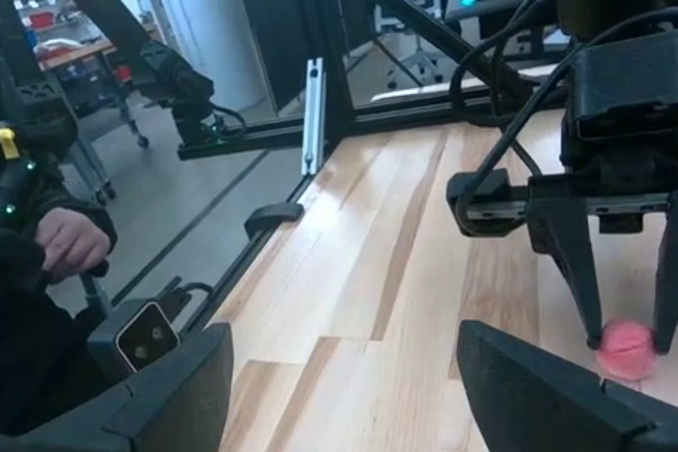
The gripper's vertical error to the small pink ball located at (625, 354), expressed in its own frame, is 6.5 centimeters down.
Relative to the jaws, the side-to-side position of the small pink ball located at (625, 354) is 14.6 centimeters right.
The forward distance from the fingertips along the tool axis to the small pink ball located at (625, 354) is 9.7 centimeters.
